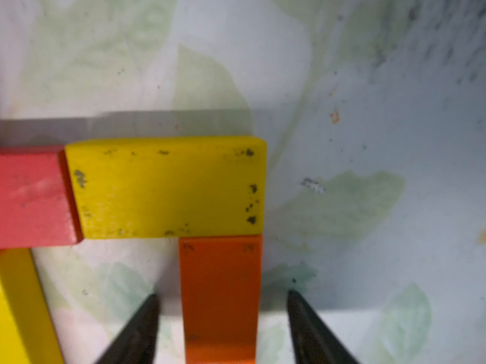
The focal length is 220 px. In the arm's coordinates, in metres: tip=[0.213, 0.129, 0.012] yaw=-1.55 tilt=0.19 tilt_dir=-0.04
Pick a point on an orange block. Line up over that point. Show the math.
Orange block: at (220, 312)
Where the gripper would land: (226, 299)
Gap right in the image ≈ -0.003 m
Gap up in the image ≈ 0.007 m (measured in the arm's xy plane; from this camera angle, the point appears below the landing spot)
Image right, in the arm's axes = (cos(yaw), sin(yaw)) = (cos(-1.55), sin(-1.55)) = (0.021, -1.000)
Image up, in the arm's axes = (-sin(yaw), cos(yaw)) = (1.000, 0.021)
Move = gap right × image right + gap up × image up = -0.003 × (0.021, -1.000) + 0.007 × (1.000, 0.021) = (0.007, 0.003) m
Target = tip + move = (0.213, 0.129) + (0.007, 0.003) = (0.220, 0.132) m
Distance to move = √(0.007² + 0.003²) = 0.008 m
Lined up before the move (within 0.02 m)? 0.008 < 0.02, so yes
